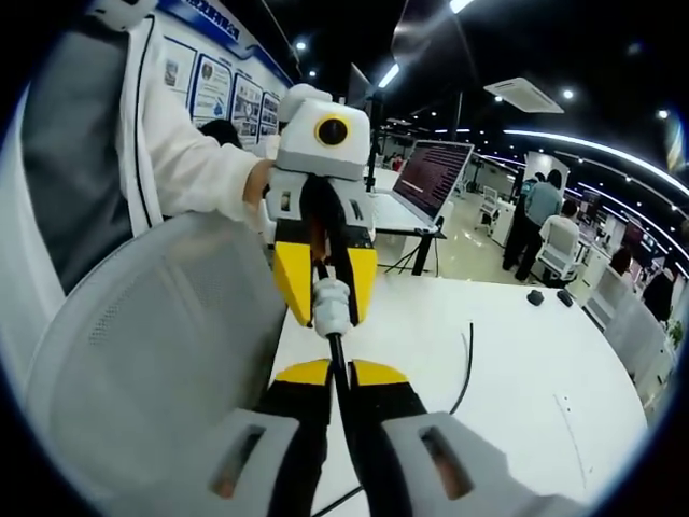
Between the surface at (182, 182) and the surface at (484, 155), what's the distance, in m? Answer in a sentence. Measured point to point, the surface at (182, 182) and the surface at (484, 155) are 6.356 m apart.
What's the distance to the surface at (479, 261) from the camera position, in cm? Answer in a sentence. The camera sees the surface at (479, 261) at a depth of 270.6 cm.
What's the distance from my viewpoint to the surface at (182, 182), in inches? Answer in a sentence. The range from the camera to the surface at (182, 182) is 9.2 in.
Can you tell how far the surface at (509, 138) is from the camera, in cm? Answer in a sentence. The surface at (509, 138) lies at roughly 384.4 cm from the camera.
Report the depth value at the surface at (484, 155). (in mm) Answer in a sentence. The surface at (484, 155) lies at roughly 4594 mm from the camera.
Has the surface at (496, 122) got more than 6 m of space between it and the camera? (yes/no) no
